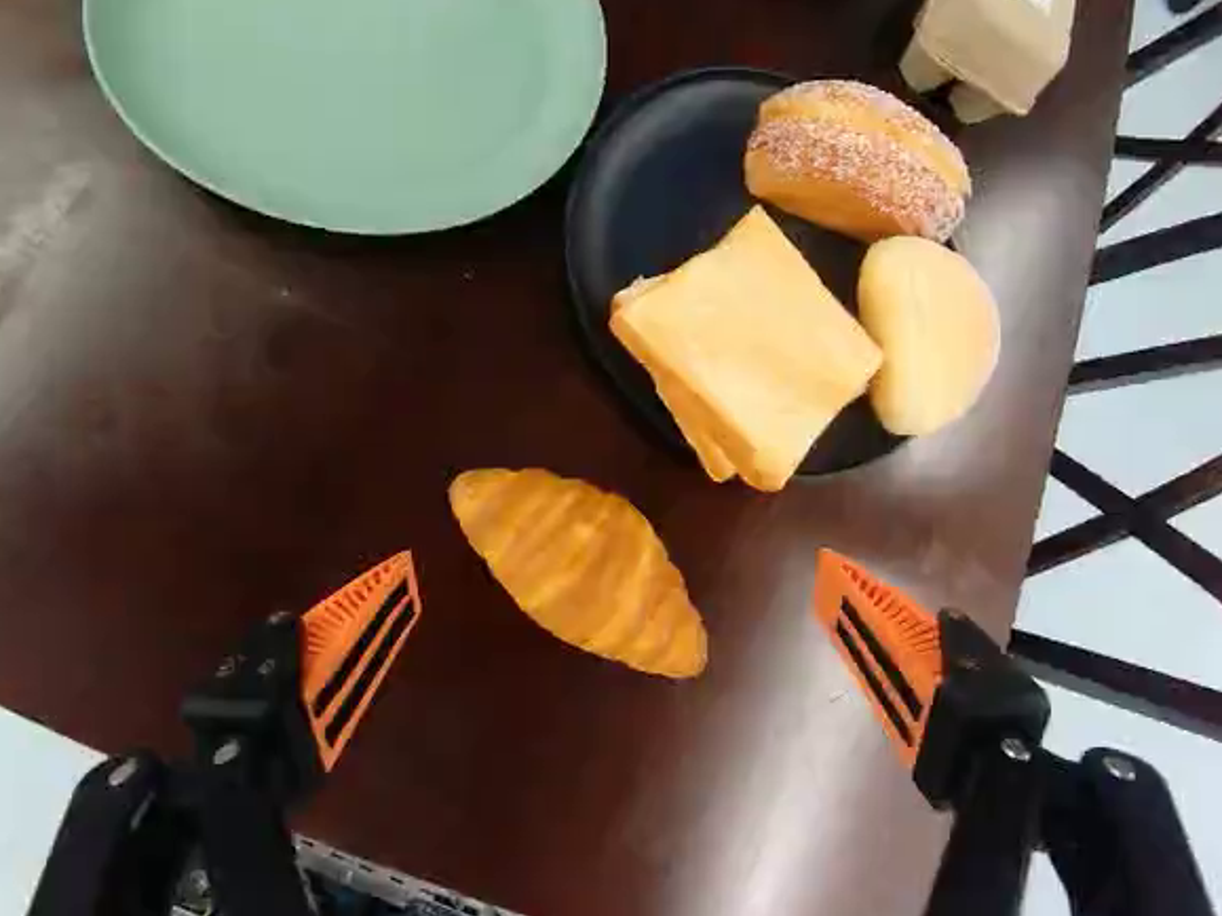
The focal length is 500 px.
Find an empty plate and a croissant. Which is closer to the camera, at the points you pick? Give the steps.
Empty plate: at (342, 62), depth ≈ 25.6 cm
Croissant: at (583, 573), depth ≈ 21.2 cm
Depths: 21.2 < 25.6
Closer: croissant
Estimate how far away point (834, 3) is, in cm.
36.2
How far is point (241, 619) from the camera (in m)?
0.219
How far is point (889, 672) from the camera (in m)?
0.133
